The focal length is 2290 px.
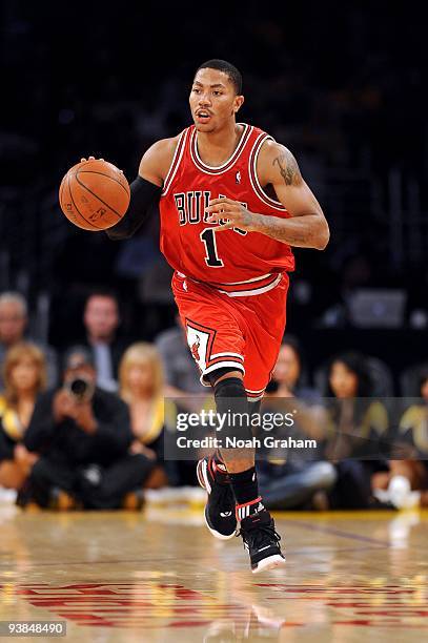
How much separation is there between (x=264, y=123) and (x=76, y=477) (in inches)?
450

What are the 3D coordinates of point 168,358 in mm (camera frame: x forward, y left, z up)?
(19281, 381, -315)

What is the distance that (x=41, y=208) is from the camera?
24.1m

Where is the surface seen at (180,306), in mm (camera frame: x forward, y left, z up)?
(10937, 161, 73)

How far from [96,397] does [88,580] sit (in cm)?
786

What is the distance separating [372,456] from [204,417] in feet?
9.30

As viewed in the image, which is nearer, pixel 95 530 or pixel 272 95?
pixel 95 530

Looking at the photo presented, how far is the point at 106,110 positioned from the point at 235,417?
59.9 feet

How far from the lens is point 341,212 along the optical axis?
89.1 ft

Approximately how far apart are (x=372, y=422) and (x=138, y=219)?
25.4 feet

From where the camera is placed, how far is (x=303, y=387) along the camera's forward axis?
19.5 metres

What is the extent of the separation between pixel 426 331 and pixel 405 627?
1318cm

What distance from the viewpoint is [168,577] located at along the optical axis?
987 cm

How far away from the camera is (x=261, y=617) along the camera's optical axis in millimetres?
7750

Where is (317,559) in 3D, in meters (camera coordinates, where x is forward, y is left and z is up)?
(11.35, -0.51, -1.18)

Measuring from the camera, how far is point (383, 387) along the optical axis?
19.8 meters

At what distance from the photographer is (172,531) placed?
1435cm

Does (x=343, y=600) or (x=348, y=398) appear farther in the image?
(x=348, y=398)

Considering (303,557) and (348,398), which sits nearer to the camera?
(303,557)

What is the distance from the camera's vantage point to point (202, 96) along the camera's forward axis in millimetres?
10320

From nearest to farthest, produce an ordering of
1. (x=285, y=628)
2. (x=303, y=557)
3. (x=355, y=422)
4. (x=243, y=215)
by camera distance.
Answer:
(x=285, y=628), (x=243, y=215), (x=303, y=557), (x=355, y=422)

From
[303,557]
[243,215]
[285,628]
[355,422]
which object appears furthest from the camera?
[355,422]

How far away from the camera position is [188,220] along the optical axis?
10.6 metres
